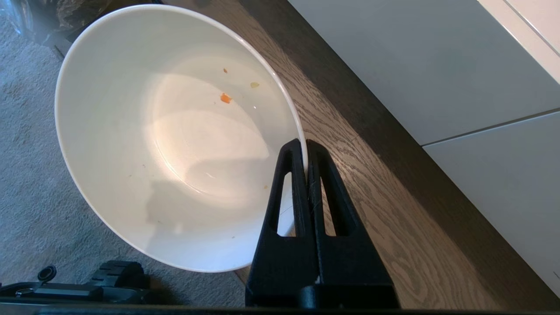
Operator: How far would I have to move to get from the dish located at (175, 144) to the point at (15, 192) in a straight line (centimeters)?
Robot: About 72 cm.
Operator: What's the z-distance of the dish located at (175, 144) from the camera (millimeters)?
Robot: About 184 mm.
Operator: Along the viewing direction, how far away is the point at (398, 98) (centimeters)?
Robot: About 49 cm.
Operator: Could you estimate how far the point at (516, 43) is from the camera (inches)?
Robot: About 10 in.
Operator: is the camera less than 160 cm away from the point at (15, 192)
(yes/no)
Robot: Yes.
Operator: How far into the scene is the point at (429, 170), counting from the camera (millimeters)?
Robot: About 649 mm.
